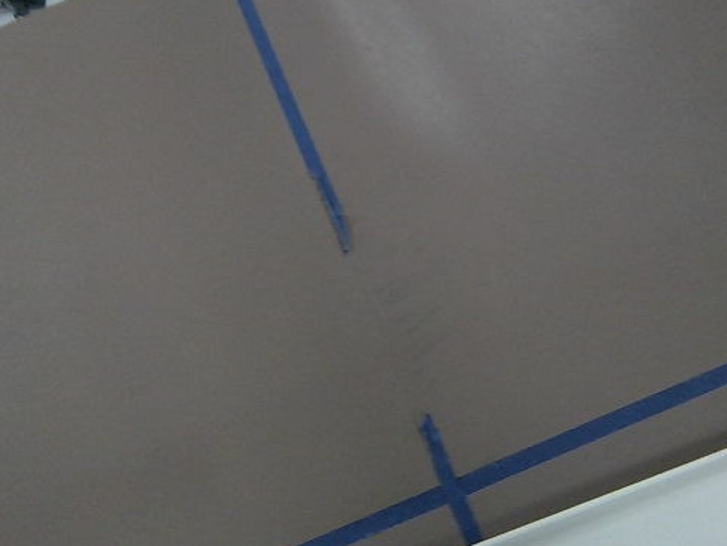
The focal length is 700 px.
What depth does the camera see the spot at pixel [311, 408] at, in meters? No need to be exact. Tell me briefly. About 0.41 m from the camera.
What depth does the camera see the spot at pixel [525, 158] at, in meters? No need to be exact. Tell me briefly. About 0.43 m from the camera.
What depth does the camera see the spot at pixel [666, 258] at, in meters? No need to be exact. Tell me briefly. About 0.40 m from the camera.
